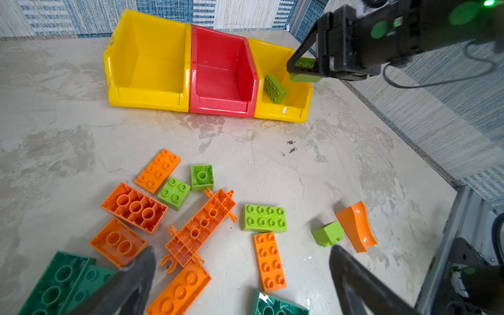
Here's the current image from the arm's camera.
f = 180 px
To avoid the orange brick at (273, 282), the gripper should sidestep left.
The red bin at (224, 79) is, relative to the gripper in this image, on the left.
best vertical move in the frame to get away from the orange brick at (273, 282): up
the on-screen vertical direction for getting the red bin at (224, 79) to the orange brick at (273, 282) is down
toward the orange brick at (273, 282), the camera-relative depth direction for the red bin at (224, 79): closer
